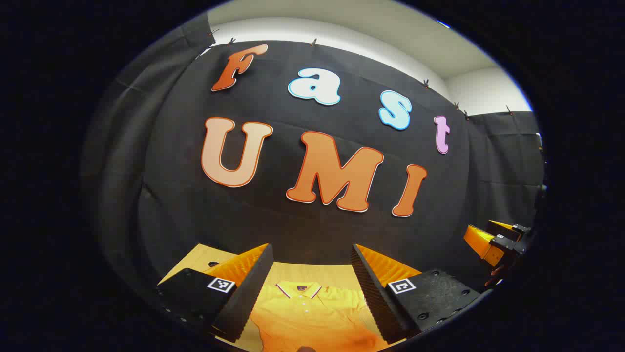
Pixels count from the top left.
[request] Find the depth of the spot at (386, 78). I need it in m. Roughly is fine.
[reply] Looks like 0.62 metres.
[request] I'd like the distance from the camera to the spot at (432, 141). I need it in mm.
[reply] I'd say 698 millimetres.
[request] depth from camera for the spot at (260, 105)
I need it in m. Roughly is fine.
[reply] It's roughly 0.58 metres from the lens.
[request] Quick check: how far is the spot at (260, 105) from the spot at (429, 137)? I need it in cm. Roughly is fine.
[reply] The distance is about 92 centimetres.
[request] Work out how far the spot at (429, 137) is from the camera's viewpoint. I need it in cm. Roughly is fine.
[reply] Close to 69 centimetres.
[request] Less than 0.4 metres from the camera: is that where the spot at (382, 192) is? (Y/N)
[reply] N.
